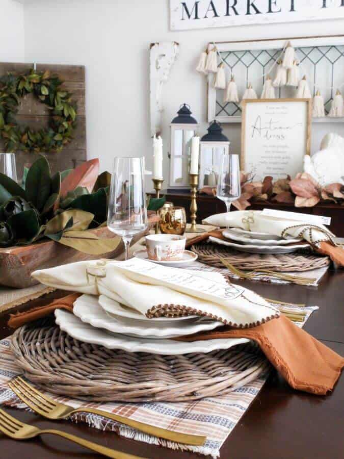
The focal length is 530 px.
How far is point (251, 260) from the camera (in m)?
1.268
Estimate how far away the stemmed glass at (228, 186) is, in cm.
148.2
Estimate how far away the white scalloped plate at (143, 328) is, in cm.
65.1
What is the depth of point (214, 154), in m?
3.055
